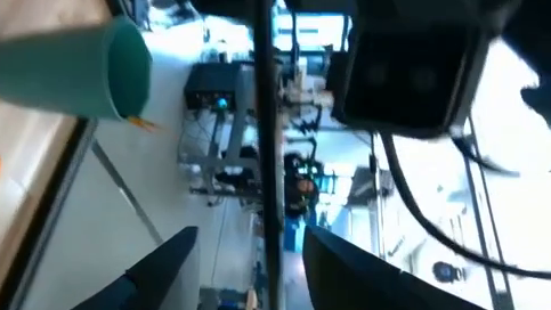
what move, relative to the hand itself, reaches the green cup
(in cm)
left: 13.1cm; up: 3.5cm; forward: 20.0cm
